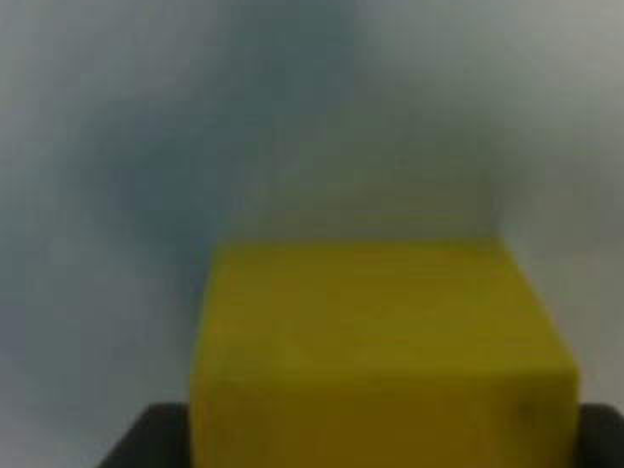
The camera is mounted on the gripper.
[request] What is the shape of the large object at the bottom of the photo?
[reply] A rectangular block
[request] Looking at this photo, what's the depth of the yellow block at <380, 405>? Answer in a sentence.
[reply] The yellow block at <380, 405> appears at a camera distance of 110 millimetres.
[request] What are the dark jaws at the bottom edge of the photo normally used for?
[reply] They are used for gripping and holding objects.
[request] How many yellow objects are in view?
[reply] One
